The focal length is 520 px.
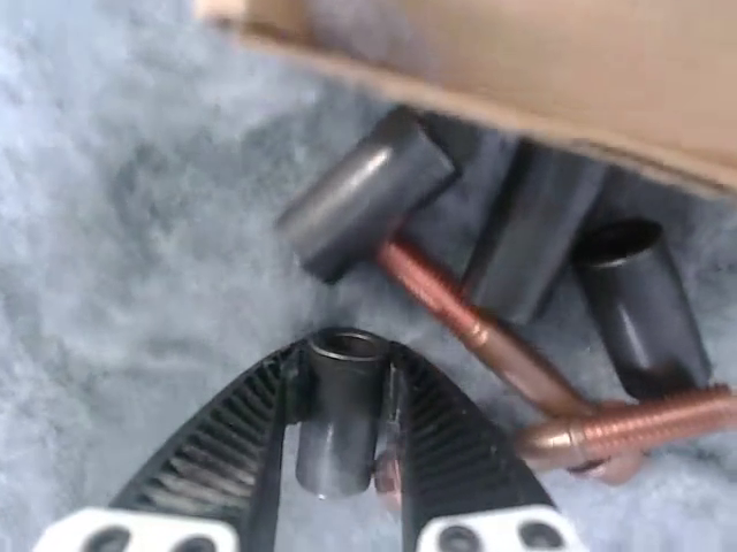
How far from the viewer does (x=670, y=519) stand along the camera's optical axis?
14.6cm

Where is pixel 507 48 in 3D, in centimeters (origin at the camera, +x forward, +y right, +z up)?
(12.6, 3.5, 5.4)

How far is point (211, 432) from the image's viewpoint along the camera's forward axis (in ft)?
0.31

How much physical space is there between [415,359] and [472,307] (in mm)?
20

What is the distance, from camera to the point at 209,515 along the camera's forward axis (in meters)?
0.08

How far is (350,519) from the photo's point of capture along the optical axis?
158mm

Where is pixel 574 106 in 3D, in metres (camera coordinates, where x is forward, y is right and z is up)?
(0.129, 0.052, 0.041)

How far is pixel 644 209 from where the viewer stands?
0.13 meters

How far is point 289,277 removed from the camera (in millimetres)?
140

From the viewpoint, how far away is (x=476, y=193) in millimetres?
133

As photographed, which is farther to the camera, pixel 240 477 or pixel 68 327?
pixel 68 327

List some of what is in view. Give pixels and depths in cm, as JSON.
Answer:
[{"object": "sleeve", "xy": [335, 426], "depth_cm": 11.9}]

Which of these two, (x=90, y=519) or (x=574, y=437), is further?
(x=574, y=437)

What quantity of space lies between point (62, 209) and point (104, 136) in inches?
0.94

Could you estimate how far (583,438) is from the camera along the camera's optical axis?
12.7 cm

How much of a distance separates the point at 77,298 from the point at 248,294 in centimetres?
4.9

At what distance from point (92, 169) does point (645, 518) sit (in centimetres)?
17.8
